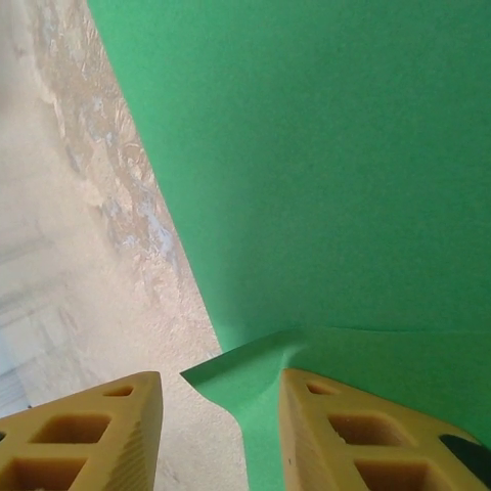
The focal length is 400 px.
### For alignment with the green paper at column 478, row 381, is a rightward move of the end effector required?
Yes.

